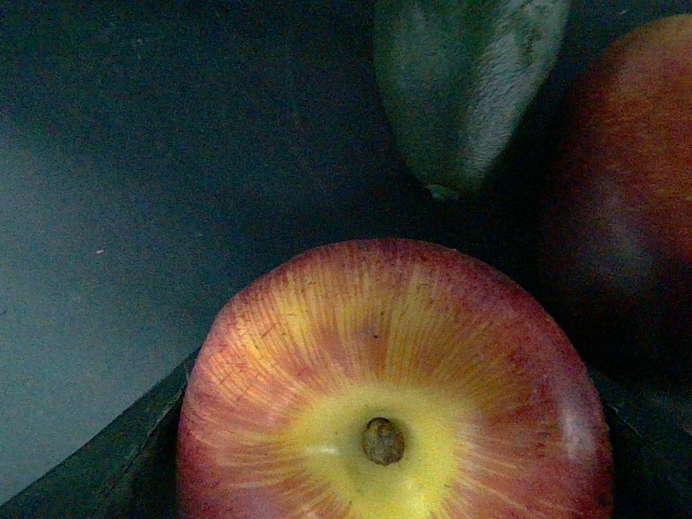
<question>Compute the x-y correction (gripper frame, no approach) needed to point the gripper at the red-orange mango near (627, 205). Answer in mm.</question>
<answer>53 mm to the right and 34 mm up</answer>
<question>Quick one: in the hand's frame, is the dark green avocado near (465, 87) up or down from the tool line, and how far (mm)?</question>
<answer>56 mm up</answer>
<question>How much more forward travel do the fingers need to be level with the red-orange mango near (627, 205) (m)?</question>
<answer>Approximately 0.01 m</answer>
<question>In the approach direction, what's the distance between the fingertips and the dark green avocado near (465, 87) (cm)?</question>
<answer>Approximately 3 cm</answer>
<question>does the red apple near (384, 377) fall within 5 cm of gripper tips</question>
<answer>Yes</answer>
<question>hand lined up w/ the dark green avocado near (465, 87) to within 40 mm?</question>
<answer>No</answer>
